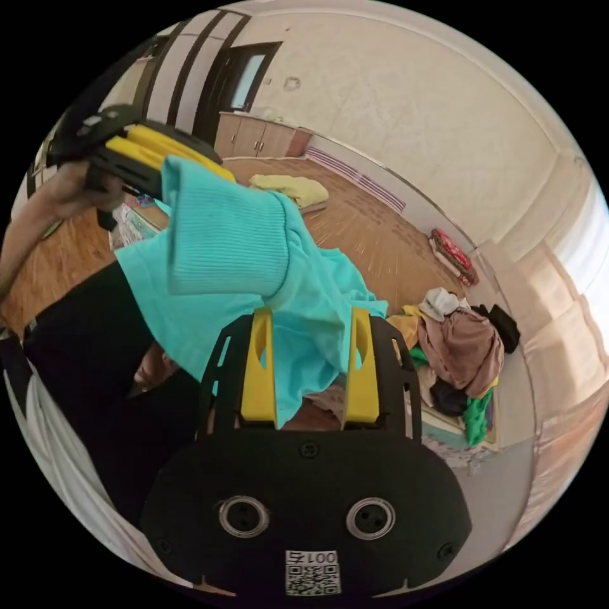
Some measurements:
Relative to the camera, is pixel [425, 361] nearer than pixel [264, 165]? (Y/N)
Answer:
Y
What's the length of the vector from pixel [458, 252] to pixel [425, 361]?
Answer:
1.46 metres
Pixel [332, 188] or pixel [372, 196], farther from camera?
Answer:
pixel [372, 196]
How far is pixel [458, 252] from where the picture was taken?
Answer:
1.21 metres
